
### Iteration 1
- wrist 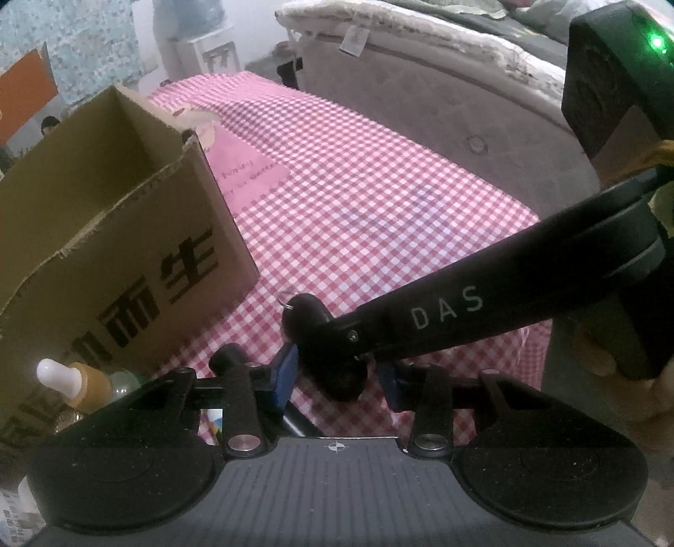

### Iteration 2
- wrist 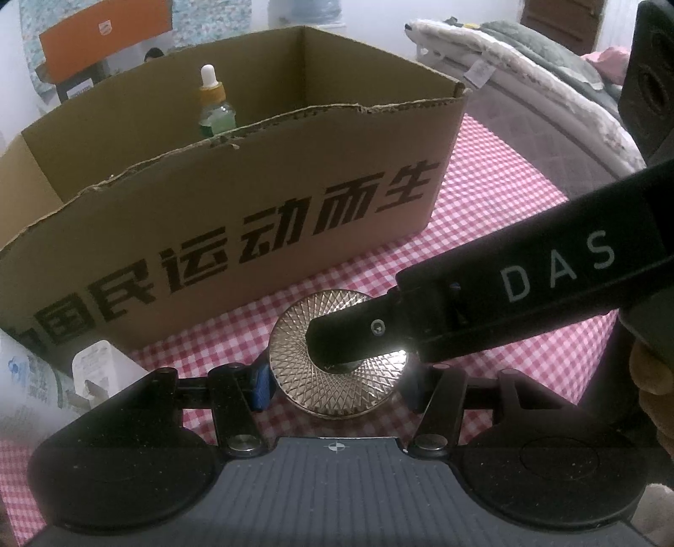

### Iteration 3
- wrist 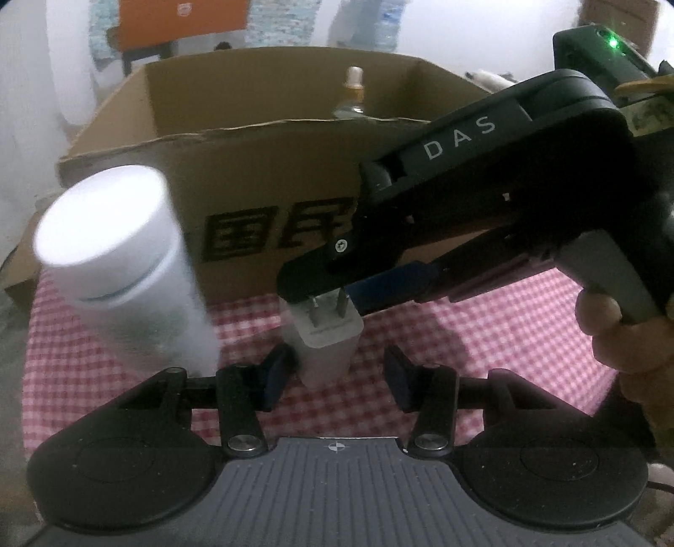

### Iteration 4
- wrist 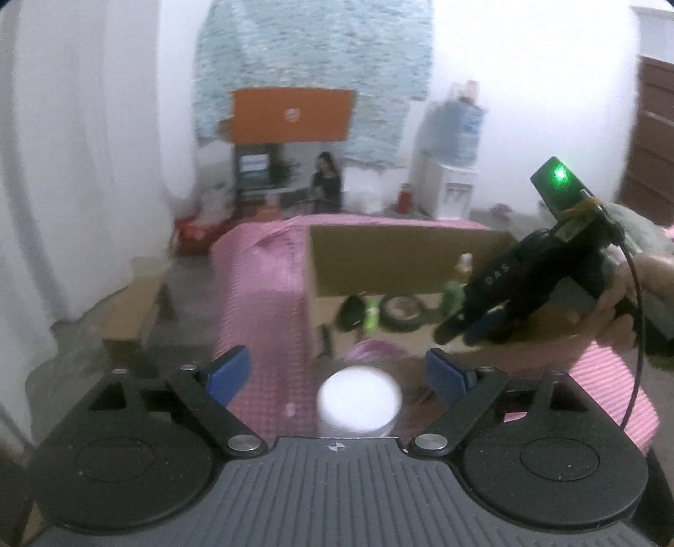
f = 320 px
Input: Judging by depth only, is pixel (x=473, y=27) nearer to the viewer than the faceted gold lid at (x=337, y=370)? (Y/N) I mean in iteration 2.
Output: N
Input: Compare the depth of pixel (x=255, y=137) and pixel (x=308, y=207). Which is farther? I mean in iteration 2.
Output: Pixel (x=308, y=207)
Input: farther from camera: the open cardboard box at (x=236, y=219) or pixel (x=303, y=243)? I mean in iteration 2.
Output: Pixel (x=303, y=243)
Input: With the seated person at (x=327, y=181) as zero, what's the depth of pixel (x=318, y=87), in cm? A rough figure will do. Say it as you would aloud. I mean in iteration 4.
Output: Twenty-nine centimetres
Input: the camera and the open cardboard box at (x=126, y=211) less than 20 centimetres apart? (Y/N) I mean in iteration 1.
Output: Y
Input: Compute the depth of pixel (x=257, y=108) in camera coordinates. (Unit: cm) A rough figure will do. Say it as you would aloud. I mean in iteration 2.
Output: Twenty-eight centimetres
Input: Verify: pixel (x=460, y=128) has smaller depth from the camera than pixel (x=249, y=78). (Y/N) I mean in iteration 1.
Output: N
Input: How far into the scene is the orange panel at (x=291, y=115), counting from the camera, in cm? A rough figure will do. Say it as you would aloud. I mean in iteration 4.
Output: Ninety-nine centimetres
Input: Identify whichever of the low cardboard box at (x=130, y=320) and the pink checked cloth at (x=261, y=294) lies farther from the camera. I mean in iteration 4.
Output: The low cardboard box
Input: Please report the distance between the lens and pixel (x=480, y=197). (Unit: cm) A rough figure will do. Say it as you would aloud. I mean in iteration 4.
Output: One hundred ninety-four centimetres
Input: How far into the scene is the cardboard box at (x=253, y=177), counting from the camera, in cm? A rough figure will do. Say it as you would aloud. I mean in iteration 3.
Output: Twelve centimetres
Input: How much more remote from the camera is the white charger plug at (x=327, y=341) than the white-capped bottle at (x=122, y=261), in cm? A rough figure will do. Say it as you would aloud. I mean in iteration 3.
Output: Five centimetres
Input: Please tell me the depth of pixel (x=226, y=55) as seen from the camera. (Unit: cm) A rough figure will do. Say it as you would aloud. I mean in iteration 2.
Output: Twenty-two centimetres
